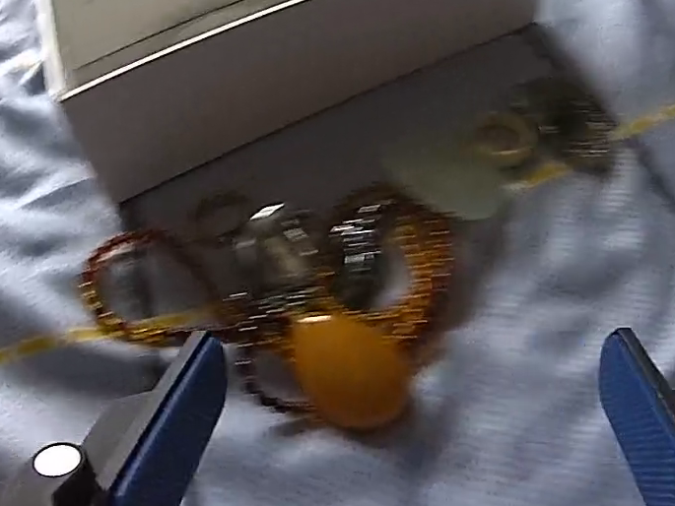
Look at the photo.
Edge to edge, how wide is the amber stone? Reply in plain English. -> 28 millimetres, roughly.
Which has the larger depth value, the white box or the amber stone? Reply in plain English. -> The white box is deeper.
